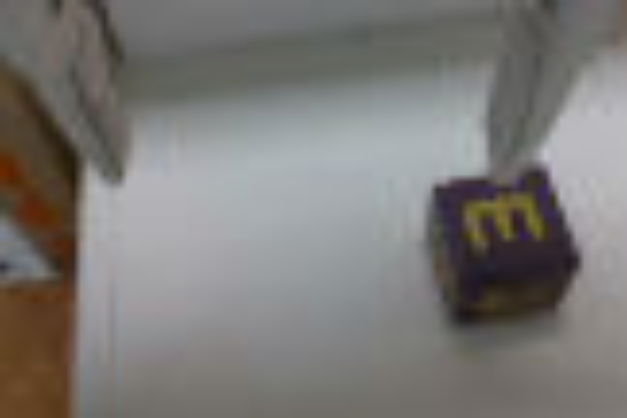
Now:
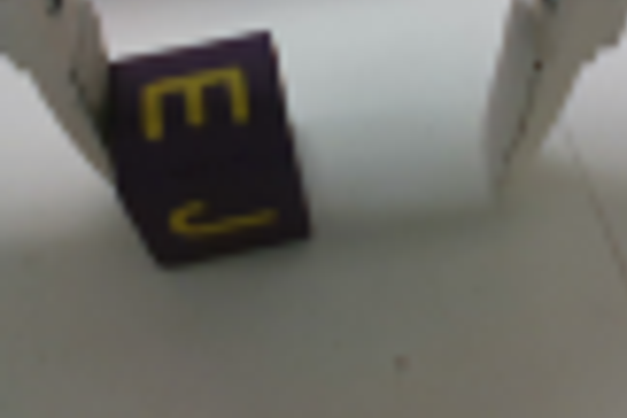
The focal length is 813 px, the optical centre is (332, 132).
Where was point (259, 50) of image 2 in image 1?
[539, 183]
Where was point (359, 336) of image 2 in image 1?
[601, 384]
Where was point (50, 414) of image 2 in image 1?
out of view
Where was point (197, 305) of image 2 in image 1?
[482, 355]
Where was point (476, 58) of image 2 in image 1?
out of view
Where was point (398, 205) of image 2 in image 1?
[617, 286]
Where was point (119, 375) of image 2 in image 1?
[436, 402]
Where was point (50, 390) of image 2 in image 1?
[390, 410]
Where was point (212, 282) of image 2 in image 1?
[490, 338]
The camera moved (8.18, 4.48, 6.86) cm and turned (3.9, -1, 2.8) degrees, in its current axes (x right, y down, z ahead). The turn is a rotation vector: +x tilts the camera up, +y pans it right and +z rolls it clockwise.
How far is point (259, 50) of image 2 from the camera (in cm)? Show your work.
In image 1: (539, 183)
Lens distortion: small
With the camera's turn undone = (539, 183) rotated by (-3.9, 1, -2.8) degrees = (559, 229)
Disparity in x = 559 − 259 = 300 px
Pixels from centre = 559 − 332 = 227 px
Depth = (focal length × move right − pixels from centre × move ahead) / disparity = (813 × 8.18 − 227 × 6.86) / 300 = (6650.34 − 1557.22) / 300 = 5093.12 / 300 = 17.0 cm
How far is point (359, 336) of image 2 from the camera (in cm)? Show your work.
In image 1: (601, 384)
Lens distortion: small
With the camera's turn undone = (601, 384) rotated by (-3.9, 1, -2.8) degrees = (637, 433)
Disparity in x = 637 − 359 = 278 px
Pixels from centre = 637 − 332 = 305 px
Depth = (focal length × move right − pixels from centre × move ahead) / disparity = (813 × 8.18 − 305 × 6.86) / 278 = (6650.34 − 2092.3) / 278 = 4558.04 / 278 = 16.4 cm
